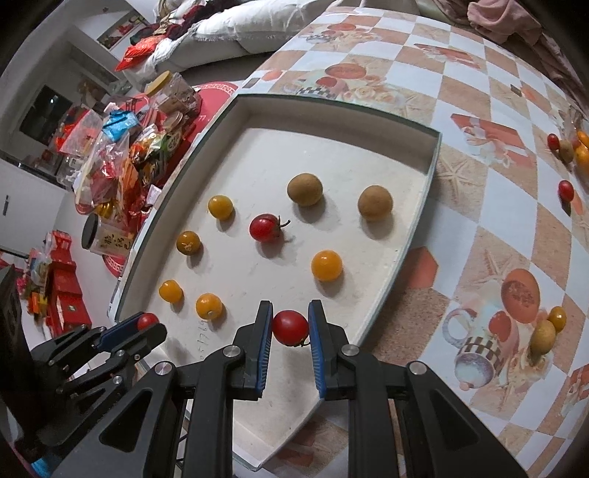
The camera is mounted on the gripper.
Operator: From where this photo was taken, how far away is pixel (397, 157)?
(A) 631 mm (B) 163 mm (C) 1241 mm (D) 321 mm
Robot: (B) 163 mm
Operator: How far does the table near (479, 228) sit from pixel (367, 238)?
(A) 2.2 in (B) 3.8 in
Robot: (B) 3.8 in
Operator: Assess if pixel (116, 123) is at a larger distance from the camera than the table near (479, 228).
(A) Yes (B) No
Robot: (A) Yes
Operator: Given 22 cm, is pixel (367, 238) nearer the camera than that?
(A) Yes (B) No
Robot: (A) Yes
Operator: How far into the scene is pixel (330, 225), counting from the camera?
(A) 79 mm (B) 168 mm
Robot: (B) 168 mm
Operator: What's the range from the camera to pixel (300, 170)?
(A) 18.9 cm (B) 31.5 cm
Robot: (A) 18.9 cm
